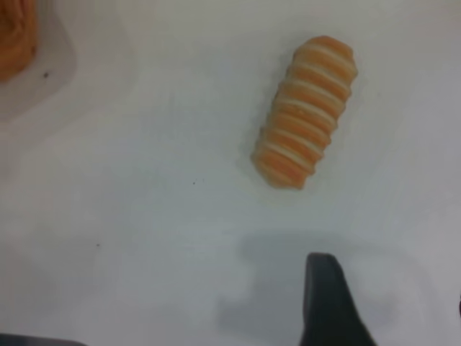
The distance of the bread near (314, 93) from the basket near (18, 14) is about 0.263 metres.
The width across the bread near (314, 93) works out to 0.060 metres.
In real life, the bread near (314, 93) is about 0.145 metres long.
